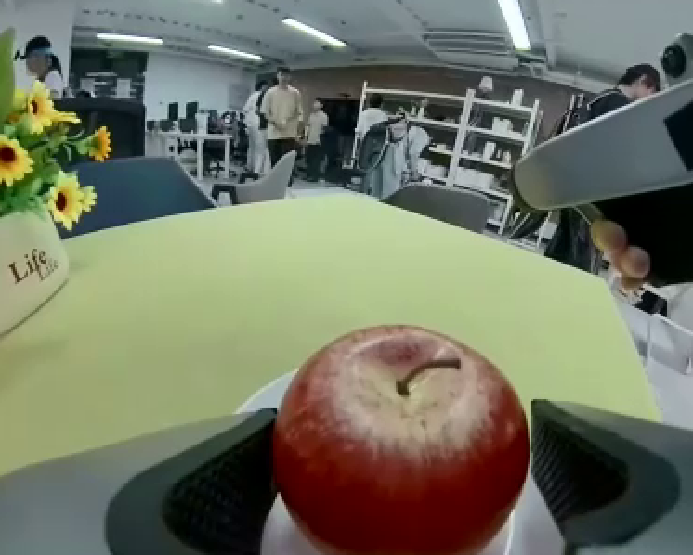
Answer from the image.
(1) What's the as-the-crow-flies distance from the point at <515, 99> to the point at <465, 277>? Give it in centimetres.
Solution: 431.5 cm
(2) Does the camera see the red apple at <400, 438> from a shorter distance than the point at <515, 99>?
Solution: yes
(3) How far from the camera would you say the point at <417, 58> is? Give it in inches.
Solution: 152.7 in
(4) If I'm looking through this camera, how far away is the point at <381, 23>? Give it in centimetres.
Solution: 334.9 cm
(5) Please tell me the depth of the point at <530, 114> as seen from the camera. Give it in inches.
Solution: 118.5 in
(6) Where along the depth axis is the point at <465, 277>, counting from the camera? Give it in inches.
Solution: 12.1 in
